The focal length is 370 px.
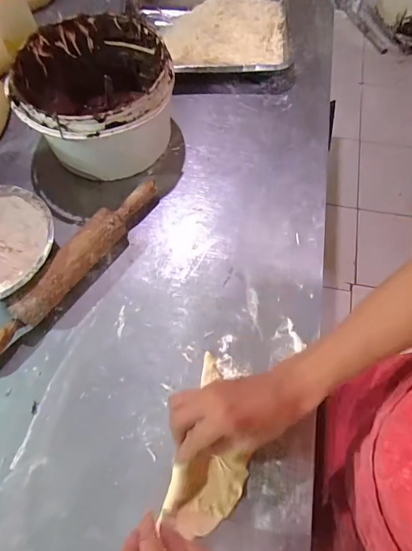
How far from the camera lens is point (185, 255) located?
0.57 meters

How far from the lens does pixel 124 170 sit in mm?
643

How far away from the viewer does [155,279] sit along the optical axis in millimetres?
555

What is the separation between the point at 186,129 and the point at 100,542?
632 millimetres

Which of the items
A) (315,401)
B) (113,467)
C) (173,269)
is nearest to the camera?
(315,401)

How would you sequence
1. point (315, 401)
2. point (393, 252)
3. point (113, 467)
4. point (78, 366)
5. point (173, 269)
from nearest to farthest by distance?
1. point (315, 401)
2. point (113, 467)
3. point (78, 366)
4. point (173, 269)
5. point (393, 252)

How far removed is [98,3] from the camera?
2.805 feet

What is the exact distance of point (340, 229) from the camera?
1.64m

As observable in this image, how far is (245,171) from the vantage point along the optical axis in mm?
644

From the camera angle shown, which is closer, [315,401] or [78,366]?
[315,401]

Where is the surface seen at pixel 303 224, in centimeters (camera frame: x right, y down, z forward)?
(15.5, -8.0, 58.9)

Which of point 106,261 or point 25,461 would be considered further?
point 106,261

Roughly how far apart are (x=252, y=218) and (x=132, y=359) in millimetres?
287

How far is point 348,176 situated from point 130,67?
4.465 feet

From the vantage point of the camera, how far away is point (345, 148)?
1805 millimetres

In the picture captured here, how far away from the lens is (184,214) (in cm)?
60.5

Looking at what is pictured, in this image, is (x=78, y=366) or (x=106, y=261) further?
(x=106, y=261)

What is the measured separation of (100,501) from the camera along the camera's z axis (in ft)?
1.42

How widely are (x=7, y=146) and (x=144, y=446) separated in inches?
22.15

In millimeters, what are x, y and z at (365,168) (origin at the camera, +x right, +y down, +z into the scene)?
(760, -511, 1776)

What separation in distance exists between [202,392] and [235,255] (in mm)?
243

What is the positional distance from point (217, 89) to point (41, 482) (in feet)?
2.36

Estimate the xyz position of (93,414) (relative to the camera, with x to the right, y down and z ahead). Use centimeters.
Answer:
(-14.6, 18.0, 47.7)
